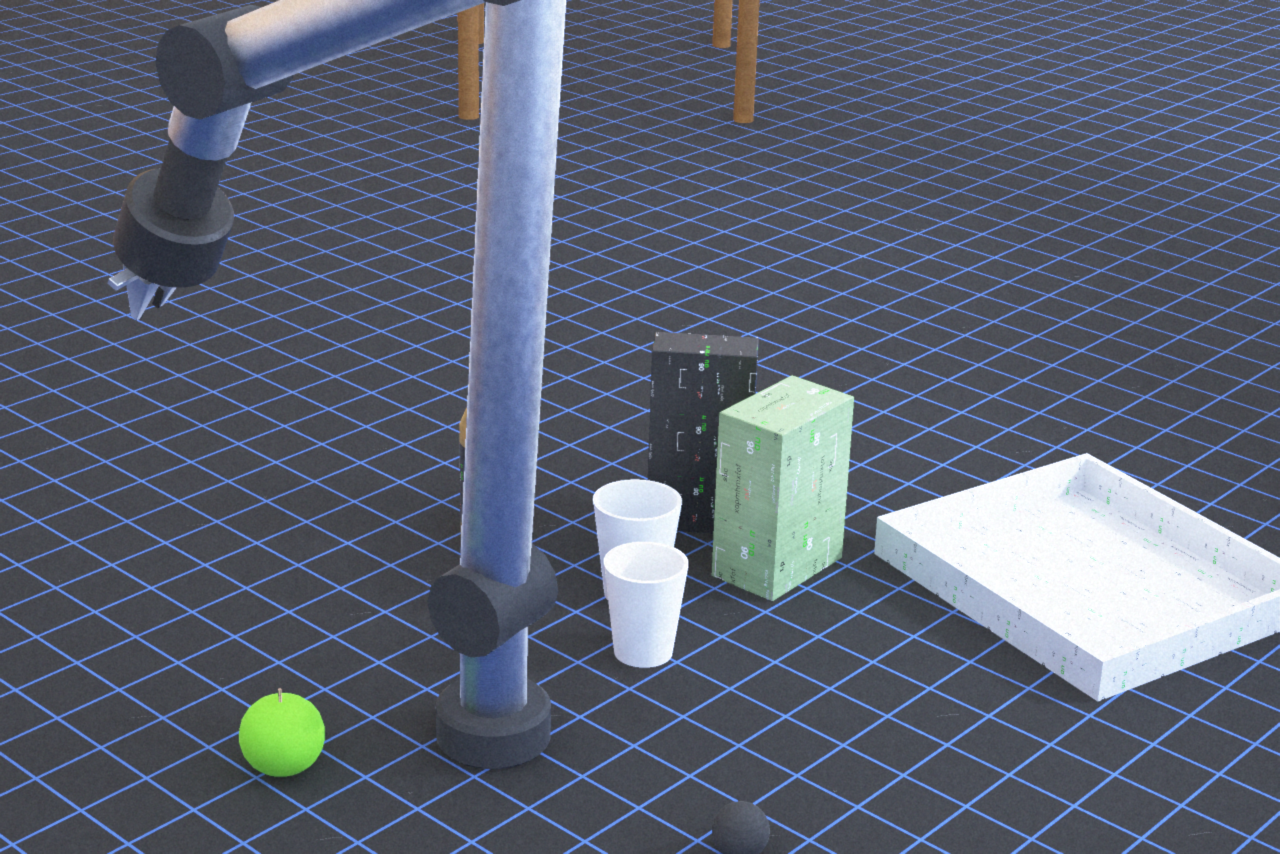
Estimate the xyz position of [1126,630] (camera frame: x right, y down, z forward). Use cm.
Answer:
(39.8, 16.7, 177.6)

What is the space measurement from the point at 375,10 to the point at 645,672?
583 mm

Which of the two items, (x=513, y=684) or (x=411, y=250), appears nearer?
(x=513, y=684)

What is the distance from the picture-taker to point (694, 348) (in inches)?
72.81

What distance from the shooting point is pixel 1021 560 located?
1879mm

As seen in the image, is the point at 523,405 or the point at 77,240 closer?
the point at 523,405

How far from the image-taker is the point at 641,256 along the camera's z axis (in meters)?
2.523

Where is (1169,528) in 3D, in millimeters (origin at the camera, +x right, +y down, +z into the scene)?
(469, 90, 1918)

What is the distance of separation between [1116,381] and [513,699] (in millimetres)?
915

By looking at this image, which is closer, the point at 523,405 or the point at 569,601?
the point at 523,405

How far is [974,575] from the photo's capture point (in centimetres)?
178.5

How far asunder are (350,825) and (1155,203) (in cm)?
159.8

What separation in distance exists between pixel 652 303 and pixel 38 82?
3.806 ft

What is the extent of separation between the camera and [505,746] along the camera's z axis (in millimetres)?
1566

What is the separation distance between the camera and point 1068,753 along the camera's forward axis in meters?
1.617

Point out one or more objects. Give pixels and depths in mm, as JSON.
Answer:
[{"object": "tray", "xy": [1089, 573], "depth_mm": 1861}]

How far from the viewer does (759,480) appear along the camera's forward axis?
5.819 ft

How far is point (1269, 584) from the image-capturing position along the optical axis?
1.832 m
